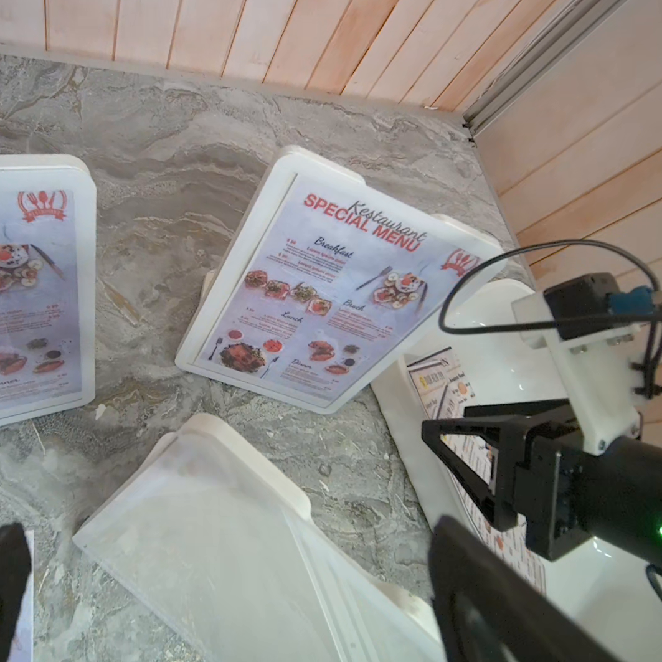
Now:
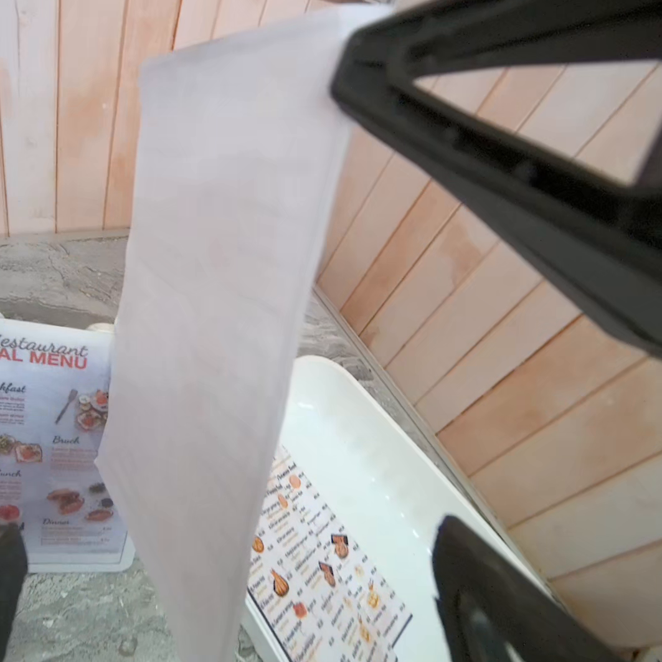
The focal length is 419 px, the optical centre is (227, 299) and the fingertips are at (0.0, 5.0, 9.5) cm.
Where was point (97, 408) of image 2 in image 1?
[397, 287]
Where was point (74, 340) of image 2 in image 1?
[420, 225]
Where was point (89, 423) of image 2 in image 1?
[382, 297]
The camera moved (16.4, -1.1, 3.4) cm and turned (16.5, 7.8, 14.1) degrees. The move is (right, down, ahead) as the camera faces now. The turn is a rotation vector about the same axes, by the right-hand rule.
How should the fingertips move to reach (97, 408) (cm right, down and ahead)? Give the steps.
Match in image 1: (397, 287)
Lens distortion: small
Corrected for the turn = (397, 287) rotated by (-16.5, -7.8, -14.1) degrees = (343, 373)
Parallax in x = 343 − 97 = 246 px
Pixels from centre = 343 − 227 = 116 px
Depth = (focal length × move right − pixels from centre × move ahead) / parallax = (419 × 16.4 − 116 × 3.4) / 246 = (6871.6 − 394.4) / 246 = 6477.2 / 246 = 26.3 cm
Right of the camera ≈ -8.1 cm
Down from the camera ≈ 6.4 cm
From the fingertips = (right, down, depth) − fingertips = (-8.1, 6.4, 26.3) − (0.0, 5.0, 9.5) = (-8.1, 1.4, 16.8) cm
Between the fingers? no
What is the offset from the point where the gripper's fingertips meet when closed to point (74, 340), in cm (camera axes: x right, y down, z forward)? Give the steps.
Match in image 1: (420, 225)
Lens distortion: small
Corrected for the turn = (420, 225) rotated by (-16.5, -7.8, -14.1) degrees = (344, 311)
Parallax in x = 344 − 74 = 270 px
Pixels from centre = 344 − 227 = 117 px
Depth = (focal length × move right − pixels from centre × move ahead) / parallax = (419 × 16.4 − 117 × 3.4) / 270 = (6871.6 − 397.8) / 270 = 6473.8 / 270 = 24.0 cm
Right of the camera ≈ -8.7 cm
Down from the camera ≈ 2.2 cm
From the fingertips = (right, down, depth) − fingertips = (-8.7, 2.2, 24.0) − (0.0, 5.0, 9.5) = (-8.7, -2.8, 14.5) cm
Between the fingers? no
